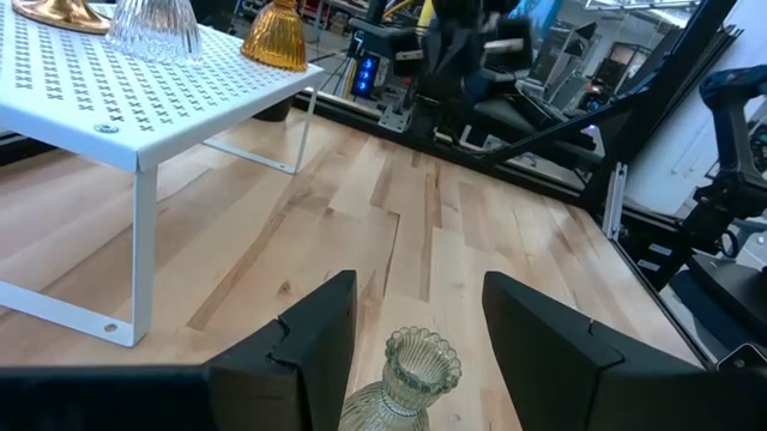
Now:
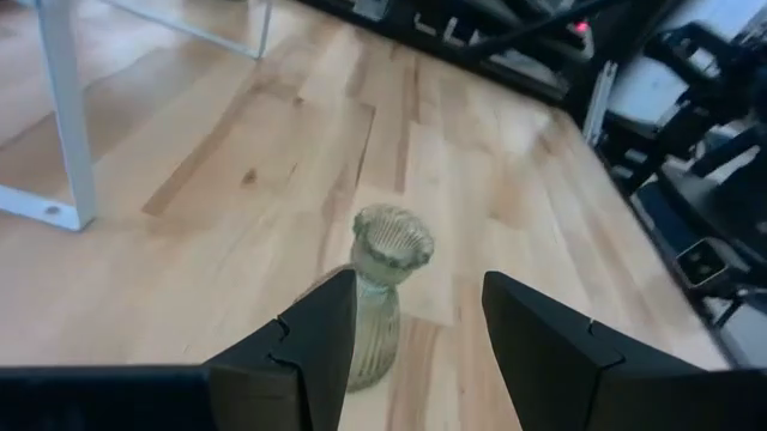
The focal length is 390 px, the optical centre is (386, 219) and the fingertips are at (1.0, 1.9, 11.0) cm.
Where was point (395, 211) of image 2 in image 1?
[423, 333]
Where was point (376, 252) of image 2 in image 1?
[408, 376]
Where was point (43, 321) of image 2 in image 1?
out of view
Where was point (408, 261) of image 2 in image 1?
[437, 386]
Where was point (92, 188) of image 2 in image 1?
[148, 305]
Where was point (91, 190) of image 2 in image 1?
[149, 307]
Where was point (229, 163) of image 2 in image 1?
[266, 275]
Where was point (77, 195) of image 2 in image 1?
[136, 312]
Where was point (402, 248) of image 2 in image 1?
[430, 370]
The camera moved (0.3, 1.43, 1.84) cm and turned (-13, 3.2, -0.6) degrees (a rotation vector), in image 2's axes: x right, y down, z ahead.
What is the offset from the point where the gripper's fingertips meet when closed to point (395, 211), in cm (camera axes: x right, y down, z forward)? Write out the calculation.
In image 1: (423, 333)
Lens distortion: small
With the camera's turn undone = (423, 333) rotated by (13, -3.2, 0.6) degrees = (399, 241)
Disparity in y = 241 - 211 = 30 px
Pixels from centre = 241 - 219 = 22 px
Depth = (focal length * move down - pixels from centre * move ahead) / disparity = (390 * 1.43 - 22 * 1.84) / 30 = (557.7 - 40.48) / 30 = 517.22 / 30 = 17.2 cm
Right of the camera = (x - centre x) * depth / focal length = (395 - 386) * 17.2 / 390 = 0.4 cm
Down from the camera = (y - centre y) * depth / focal length = (211 - 219) * 17.2 / 390 = -0.4 cm
From the fingertips = (right, down, depth) - fingertips = (0.4, -0.4, 17.2) - (1.0, 1.9, 11.0) = (-0.6, -2.3, 6.2) cm
If I closed now, would that point be between the fingertips? no
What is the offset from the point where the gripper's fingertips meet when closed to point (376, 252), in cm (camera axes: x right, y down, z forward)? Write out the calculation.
In image 1: (408, 376)
Lens distortion: small
With the camera's turn undone = (408, 376) rotated by (13, -3.2, 0.6) degrees = (384, 280)
Disparity in y = 280 - 252 = 28 px
Pixels from centre = 280 - 219 = 61 px
Depth = (focal length * move down - pixels from centre * move ahead) / disparity = (390 * 1.43 - 61 * 1.84) / 28 = (557.7 - 112.24) / 28 = 445.46 / 28 = 15.9 cm
Right of the camera = (x - centre x) * depth / focal length = (376 - 386) * 15.9 / 390 = -0.4 cm
Down from the camera = (y - centre y) * depth / focal length = (252 - 219) * 15.9 / 390 = 1.3 cm
From the fingertips = (right, down, depth) - fingertips = (-0.4, 1.3, 15.9) - (1.0, 1.9, 11.0) = (-1.4, -0.6, 4.9) cm
If I closed now, would that point be between the fingertips? no
